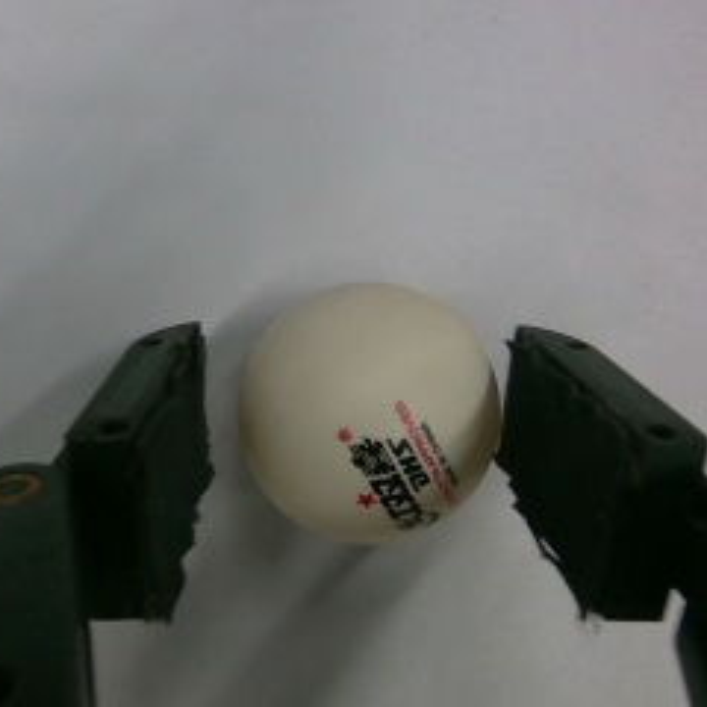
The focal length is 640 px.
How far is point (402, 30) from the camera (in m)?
0.127
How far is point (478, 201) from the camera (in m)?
0.125
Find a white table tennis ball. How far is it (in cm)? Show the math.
Location: (369, 387)
Opposite edges: (253, 470), (485, 354)
Size in pixels = sqrt((485 - 253)^2 + (470 - 354)^2) = 259 px
Physical size ≈ 3.5 cm
Depth = focal length * physical size / size in pixels = 640 * 3.5 / 259 = 8.6 cm
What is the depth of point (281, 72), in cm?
12.4
